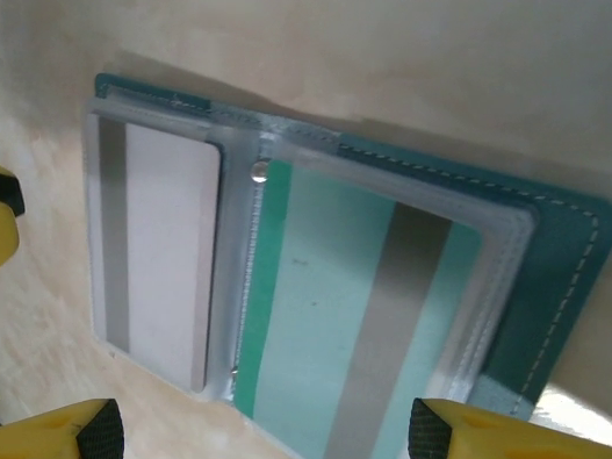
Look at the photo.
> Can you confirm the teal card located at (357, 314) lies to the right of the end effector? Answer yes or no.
yes
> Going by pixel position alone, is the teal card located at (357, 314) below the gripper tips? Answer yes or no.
No.
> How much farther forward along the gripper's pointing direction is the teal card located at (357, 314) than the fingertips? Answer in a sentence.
The forward distance from the fingertips along the gripper's axis to the teal card located at (357, 314) is 25mm.
